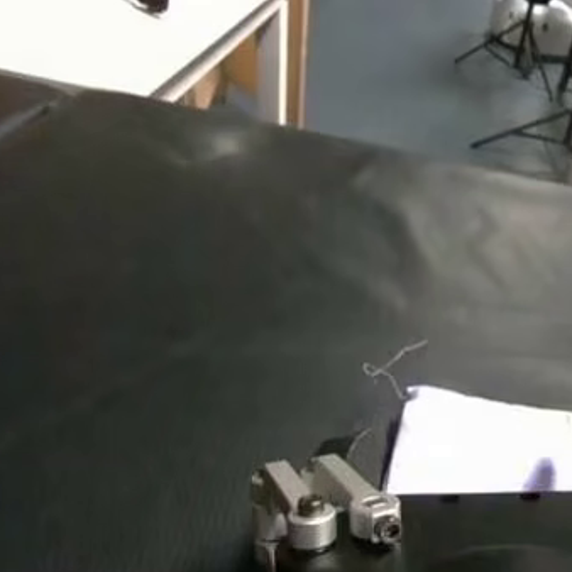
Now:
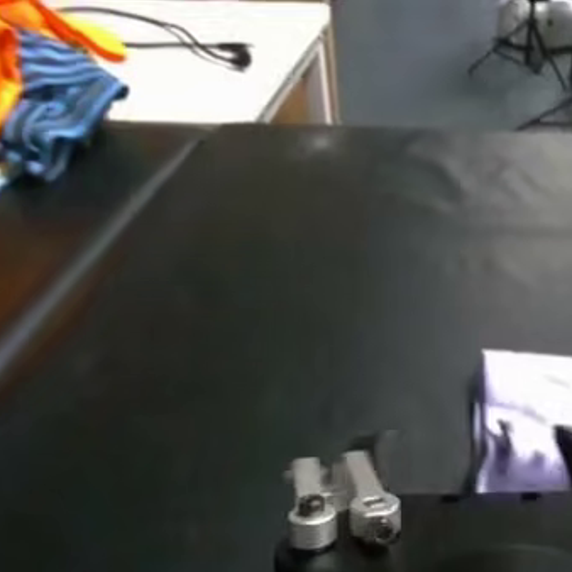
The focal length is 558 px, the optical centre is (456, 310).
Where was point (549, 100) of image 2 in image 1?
[534, 110]
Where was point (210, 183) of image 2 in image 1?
[22, 186]
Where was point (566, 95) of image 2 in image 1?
[552, 108]
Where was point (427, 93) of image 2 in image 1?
[408, 78]
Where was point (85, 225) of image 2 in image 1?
out of view
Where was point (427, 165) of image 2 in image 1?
[382, 207]
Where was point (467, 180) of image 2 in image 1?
[439, 244]
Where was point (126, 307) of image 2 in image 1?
out of view
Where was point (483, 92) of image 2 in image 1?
[467, 88]
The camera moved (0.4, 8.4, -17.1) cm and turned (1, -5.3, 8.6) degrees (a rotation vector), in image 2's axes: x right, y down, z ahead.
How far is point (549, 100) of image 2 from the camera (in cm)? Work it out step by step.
Match in image 1: (534, 110)
Lens distortion: small
Corrected for the turn = (534, 110) rotated by (-1, 5.3, -8.6) degrees = (556, 105)
Shift in x = 556 - 549 = 7 px, too small to triangulate
Depth by eye ≈ 285.5 cm
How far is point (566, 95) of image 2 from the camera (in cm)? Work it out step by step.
Match in image 1: (552, 108)
Lens distortion: small
Corrected for the turn = (552, 108) rotated by (-1, 5.3, -8.6) degrees = (574, 99)
Shift in x = 574 - 566 = 8 px, too small to triangulate
Depth by eye ≈ 289.9 cm
